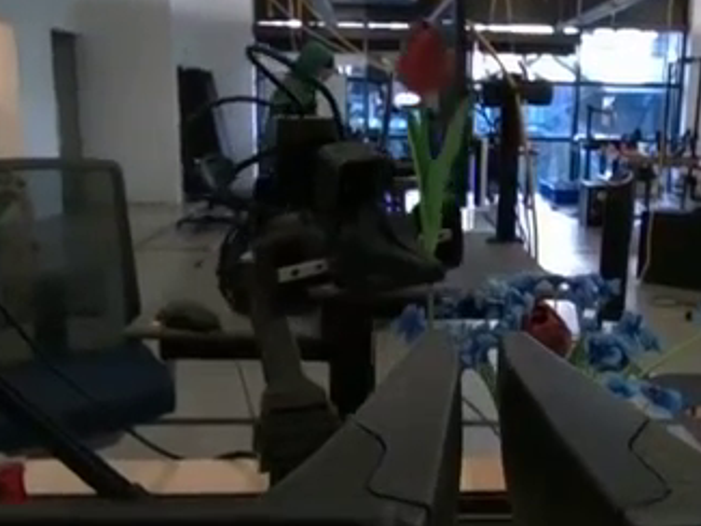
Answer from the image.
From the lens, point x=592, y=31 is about 5.76 meters away.
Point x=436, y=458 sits 0.06 meters from the camera.
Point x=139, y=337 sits 1.29 meters from the camera.
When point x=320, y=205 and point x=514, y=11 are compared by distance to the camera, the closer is point x=320, y=205.
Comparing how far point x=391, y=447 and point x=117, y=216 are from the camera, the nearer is point x=391, y=447.
